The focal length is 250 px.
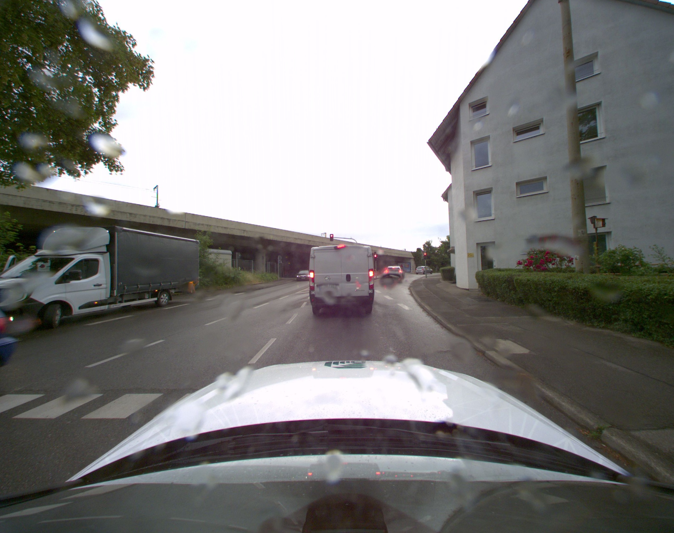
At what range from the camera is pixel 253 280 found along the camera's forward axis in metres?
24.9

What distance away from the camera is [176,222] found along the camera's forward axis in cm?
2700

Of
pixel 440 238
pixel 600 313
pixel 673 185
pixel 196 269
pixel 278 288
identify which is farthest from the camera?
pixel 440 238

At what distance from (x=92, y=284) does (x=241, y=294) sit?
27.1ft

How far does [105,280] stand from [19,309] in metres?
6.09

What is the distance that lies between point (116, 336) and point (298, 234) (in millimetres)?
34542

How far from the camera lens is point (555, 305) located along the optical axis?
635 cm

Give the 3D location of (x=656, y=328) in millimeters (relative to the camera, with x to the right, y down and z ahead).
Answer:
(5148, 1021, 4121)

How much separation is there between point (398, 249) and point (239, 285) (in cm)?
5041

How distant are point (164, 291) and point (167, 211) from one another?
1910 cm

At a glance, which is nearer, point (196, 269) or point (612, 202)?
point (612, 202)

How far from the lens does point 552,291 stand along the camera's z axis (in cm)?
626

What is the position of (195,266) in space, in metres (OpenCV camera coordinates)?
(-7.93, 0.08, 13.70)

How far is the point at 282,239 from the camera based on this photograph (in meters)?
37.6

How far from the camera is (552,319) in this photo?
19.6ft

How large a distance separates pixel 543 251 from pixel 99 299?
1511 cm

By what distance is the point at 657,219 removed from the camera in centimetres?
950

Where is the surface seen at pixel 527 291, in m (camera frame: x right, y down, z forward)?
(5.33, 0.74, 7.23)

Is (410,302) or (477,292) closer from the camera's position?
(410,302)

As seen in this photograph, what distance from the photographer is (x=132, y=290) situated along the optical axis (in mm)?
9766

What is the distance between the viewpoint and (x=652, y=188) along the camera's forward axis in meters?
9.58

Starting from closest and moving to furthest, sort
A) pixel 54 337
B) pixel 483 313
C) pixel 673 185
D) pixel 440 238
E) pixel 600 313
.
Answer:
pixel 54 337, pixel 600 313, pixel 483 313, pixel 673 185, pixel 440 238

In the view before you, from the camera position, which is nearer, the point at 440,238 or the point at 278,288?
the point at 278,288
